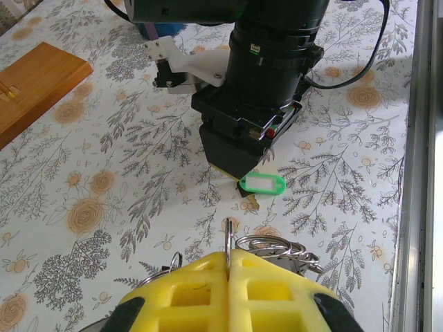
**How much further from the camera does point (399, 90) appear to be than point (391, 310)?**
11.4 centimeters

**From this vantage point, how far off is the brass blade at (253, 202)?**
28.2 centimeters

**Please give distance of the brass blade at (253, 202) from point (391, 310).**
14.8 centimeters

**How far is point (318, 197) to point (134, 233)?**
19.5 centimeters

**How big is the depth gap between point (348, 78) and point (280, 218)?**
8.5 centimeters

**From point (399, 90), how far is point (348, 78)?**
6.2 centimeters

